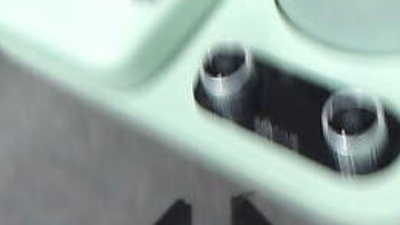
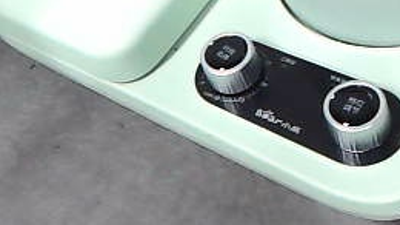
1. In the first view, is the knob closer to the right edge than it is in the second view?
Yes.
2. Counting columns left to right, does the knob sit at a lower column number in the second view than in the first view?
Yes.
